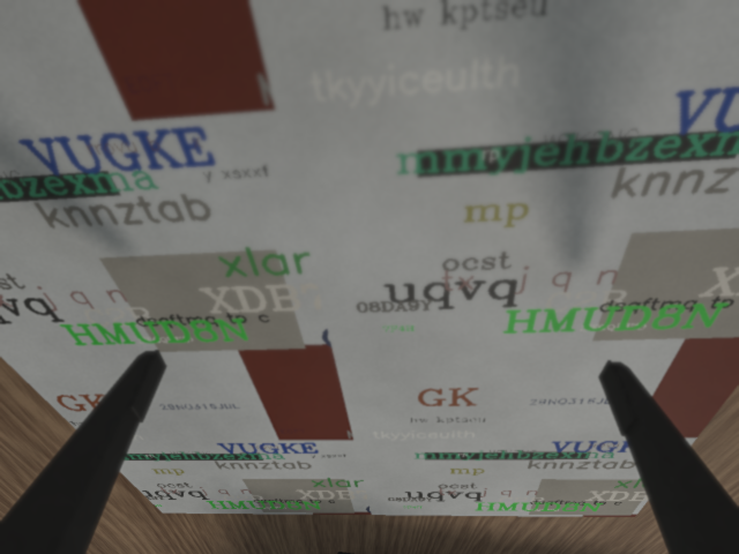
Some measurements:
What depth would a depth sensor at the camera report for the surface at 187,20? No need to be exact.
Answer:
~7 cm.
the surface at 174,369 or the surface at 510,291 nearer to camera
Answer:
The surface at 510,291.
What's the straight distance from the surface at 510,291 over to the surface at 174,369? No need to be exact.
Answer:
~10 cm.
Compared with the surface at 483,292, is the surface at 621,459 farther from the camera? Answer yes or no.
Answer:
Yes.
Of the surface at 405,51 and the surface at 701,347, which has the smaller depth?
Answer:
The surface at 405,51.
